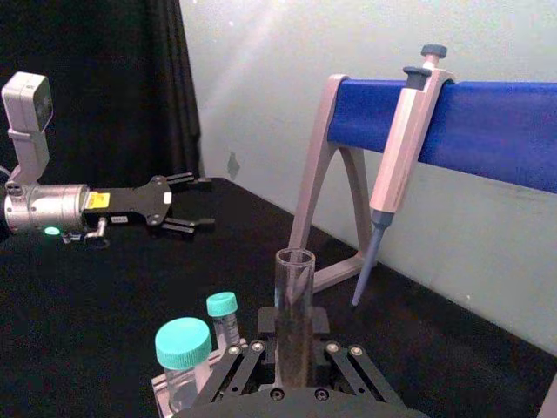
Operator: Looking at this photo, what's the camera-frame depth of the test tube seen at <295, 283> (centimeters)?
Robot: I'd estimate 13.8 centimeters.
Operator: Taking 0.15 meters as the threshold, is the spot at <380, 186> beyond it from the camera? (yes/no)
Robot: yes
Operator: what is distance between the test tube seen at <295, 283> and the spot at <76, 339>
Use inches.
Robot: About 14.2 inches apart.
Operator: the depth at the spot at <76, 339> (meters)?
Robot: Its depth is about 0.385 meters.
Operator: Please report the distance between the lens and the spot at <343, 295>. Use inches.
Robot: 17.9 inches, roughly.
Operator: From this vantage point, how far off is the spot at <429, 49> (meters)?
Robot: About 0.262 meters from the camera.
